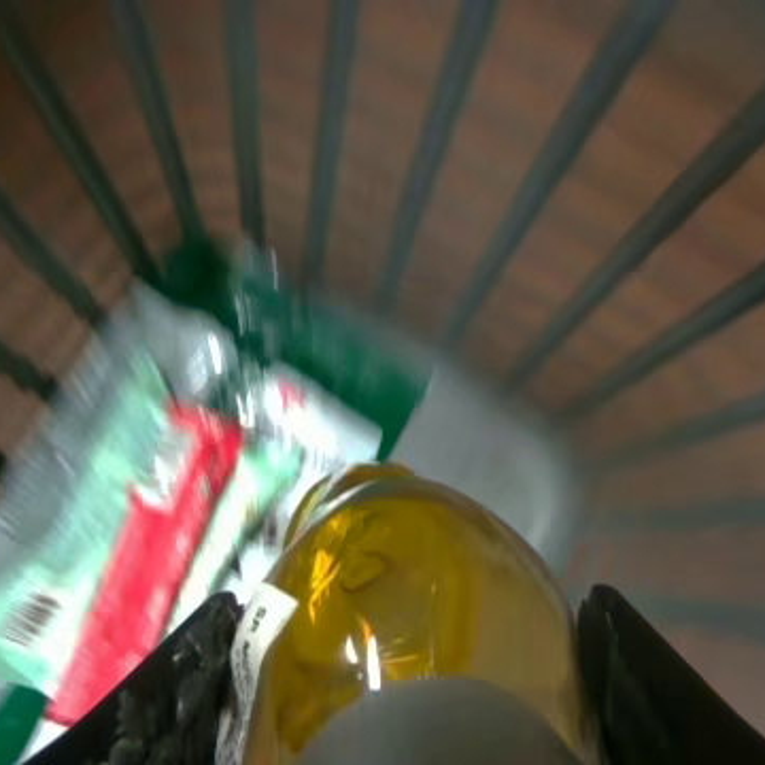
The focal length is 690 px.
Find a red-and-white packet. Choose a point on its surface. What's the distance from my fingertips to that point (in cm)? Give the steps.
Where the fingertips would meet: at (408, 627), depth: about 9.5 cm
Red-and-white packet: at (175, 496), depth: about 26.8 cm
Forward = object depth - fingertip depth = 26.8 - 9.5 = 17.3 cm
Right of the fingertips: about -9.3 cm
Down from the fingertips: about 1.0 cm
Distance = sqrt(forward^2 + right^2 + down^2) = sqrt(17.3^2 + (-9.3)^2 + 1.0^2) = 19.7 cm
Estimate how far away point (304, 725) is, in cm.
8.4
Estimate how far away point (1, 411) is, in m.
0.263
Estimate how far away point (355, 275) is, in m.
0.303
